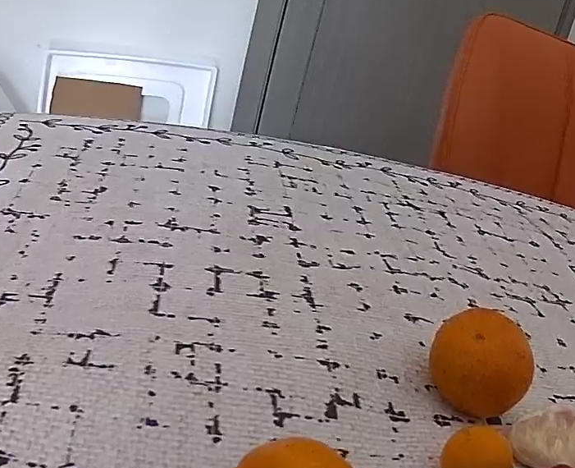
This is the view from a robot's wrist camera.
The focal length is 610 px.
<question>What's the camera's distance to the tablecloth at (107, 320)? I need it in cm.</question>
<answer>roughly 22.4 cm</answer>
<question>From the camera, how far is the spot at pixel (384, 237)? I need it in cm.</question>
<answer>roughly 34.8 cm</answer>
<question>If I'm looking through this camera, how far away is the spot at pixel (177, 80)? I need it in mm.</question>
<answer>roughly 1602 mm</answer>
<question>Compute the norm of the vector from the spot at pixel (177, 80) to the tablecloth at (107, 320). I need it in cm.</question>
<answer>roughly 146.9 cm</answer>
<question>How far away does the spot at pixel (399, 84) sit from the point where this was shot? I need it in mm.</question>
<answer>roughly 1678 mm</answer>
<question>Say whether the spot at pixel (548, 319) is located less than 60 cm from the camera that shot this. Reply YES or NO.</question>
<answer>YES</answer>
